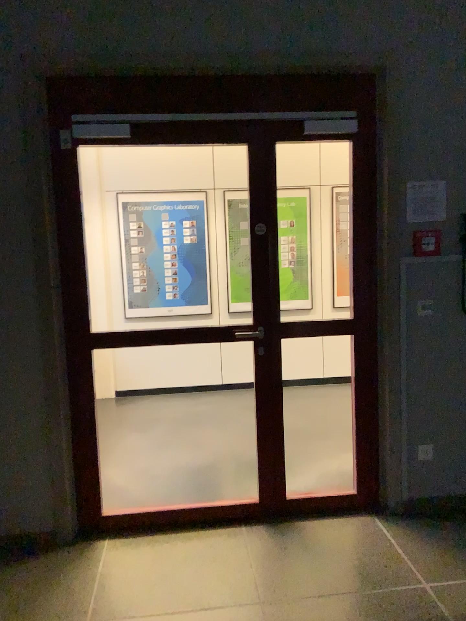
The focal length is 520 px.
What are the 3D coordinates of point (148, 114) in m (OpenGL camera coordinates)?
(-0.42, 0.95, -2.58)

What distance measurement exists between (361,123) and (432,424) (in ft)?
5.53

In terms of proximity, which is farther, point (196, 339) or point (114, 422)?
point (114, 422)

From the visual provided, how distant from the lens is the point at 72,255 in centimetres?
265

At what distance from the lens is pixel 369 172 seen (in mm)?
2730

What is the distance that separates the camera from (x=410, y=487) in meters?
2.90

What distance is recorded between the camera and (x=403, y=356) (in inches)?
111

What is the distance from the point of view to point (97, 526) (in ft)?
9.04

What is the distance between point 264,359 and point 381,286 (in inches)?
29.1

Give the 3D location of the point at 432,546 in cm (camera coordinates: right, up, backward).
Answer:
(98, -119, -253)

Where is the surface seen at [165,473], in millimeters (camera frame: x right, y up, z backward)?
(-451, -1143, -3475)

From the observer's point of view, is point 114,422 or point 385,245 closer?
point 385,245

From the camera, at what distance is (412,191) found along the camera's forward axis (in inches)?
107

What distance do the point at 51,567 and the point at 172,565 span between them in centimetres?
59

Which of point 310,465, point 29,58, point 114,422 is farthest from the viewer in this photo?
point 114,422

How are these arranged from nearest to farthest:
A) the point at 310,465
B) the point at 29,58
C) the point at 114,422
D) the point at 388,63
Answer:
the point at 29,58, the point at 388,63, the point at 310,465, the point at 114,422

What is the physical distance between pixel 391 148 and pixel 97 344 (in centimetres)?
184

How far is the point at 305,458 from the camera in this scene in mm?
3695

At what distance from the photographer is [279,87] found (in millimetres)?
2631

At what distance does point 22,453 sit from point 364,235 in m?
2.13

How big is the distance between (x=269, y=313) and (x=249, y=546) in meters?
1.20

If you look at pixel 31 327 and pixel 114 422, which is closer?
pixel 31 327

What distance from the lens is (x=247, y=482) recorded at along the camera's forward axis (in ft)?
11.0
